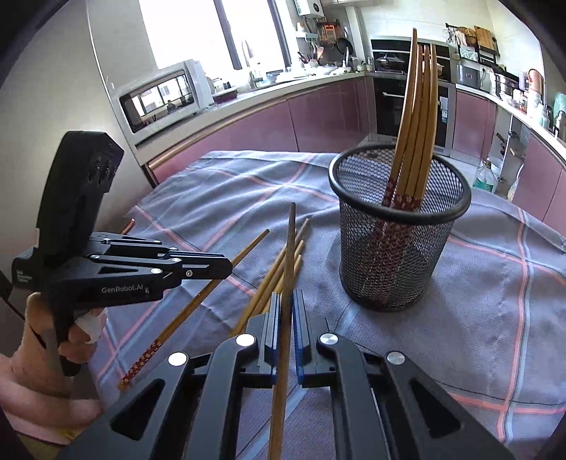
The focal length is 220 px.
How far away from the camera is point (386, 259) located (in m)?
0.116

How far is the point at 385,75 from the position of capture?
1.444 m

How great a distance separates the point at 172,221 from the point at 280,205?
174 mm

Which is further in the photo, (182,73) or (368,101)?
(368,101)

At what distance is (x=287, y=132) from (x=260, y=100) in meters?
0.248

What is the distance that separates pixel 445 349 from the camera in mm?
112

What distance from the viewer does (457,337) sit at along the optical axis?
0.114m

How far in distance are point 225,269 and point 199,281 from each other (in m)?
0.058

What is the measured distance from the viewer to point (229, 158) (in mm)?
414

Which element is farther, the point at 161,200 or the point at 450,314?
the point at 161,200

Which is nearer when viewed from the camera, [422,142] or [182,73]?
[422,142]

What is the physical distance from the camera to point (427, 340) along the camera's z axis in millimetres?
123

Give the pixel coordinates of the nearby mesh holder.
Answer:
(399, 230)

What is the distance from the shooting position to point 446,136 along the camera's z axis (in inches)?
59.05

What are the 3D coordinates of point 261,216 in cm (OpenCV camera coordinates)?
(-2.8, -3.5, 25.9)

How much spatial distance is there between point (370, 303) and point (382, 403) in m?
0.106

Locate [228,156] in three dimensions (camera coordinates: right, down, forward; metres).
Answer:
(-0.120, -0.190, 0.426)

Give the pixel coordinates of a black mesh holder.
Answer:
(399,247)

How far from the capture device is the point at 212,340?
0.534 feet
